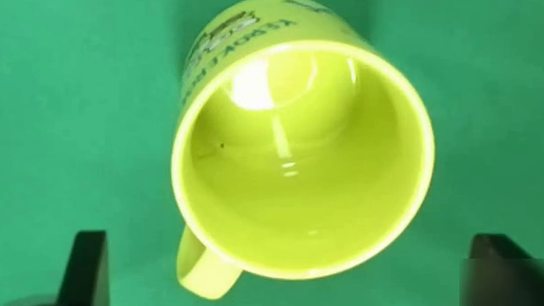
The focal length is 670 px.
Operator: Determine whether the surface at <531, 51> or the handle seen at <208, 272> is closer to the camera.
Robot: the handle seen at <208, 272>
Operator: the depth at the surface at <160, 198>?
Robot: 33.0 cm
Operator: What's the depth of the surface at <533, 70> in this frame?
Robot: 32.4 cm
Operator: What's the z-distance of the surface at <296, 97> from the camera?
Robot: 31.6 cm
